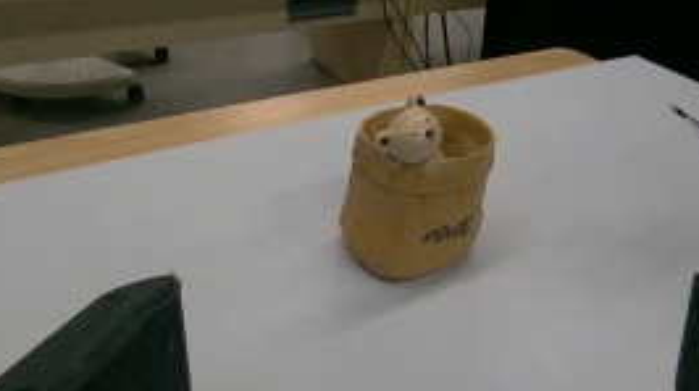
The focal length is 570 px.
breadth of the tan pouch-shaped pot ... 7.5cm.
